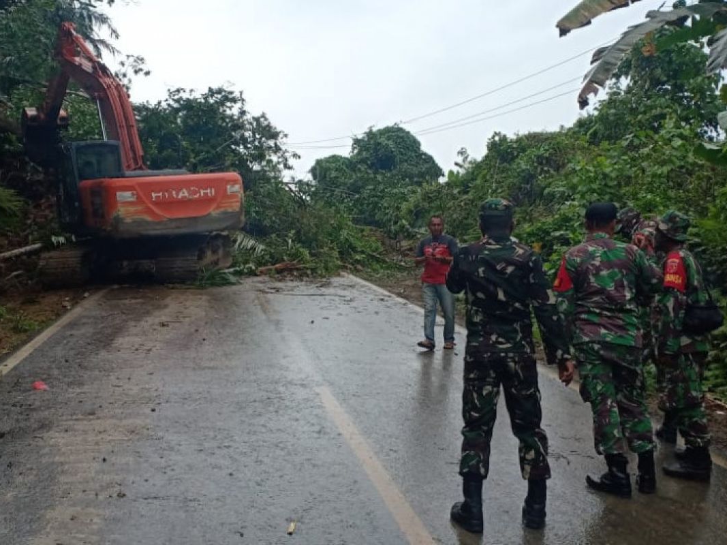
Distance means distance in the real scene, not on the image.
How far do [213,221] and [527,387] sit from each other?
11.4 meters

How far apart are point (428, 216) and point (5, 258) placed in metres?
12.2

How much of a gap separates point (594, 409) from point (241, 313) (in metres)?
7.87

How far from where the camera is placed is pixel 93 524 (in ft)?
13.8

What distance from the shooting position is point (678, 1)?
16.7 metres

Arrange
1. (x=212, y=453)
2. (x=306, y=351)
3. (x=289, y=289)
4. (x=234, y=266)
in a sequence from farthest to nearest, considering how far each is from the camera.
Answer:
(x=234, y=266) > (x=289, y=289) > (x=306, y=351) > (x=212, y=453)

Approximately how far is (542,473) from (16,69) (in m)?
19.4

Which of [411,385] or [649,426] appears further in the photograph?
[411,385]

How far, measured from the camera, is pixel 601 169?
1444 centimetres

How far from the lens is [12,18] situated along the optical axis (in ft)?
63.3

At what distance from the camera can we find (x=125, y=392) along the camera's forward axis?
23.0 ft

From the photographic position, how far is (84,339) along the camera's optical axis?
9.49 m

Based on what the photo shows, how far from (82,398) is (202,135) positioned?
51.9 feet

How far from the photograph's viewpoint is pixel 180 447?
551 cm

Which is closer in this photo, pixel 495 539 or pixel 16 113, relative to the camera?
pixel 495 539

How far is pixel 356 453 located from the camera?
18.0 feet

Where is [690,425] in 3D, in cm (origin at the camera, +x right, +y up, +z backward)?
(226, -106, -520)

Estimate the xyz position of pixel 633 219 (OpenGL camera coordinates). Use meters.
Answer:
(2.29, 0.45, -6.36)

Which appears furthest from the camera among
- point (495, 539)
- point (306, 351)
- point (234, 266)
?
point (234, 266)

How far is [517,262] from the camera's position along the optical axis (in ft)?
14.6

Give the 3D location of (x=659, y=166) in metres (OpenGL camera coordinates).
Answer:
(5.34, 1.91, -13.57)

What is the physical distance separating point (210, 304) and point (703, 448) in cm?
915

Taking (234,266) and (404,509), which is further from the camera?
(234,266)
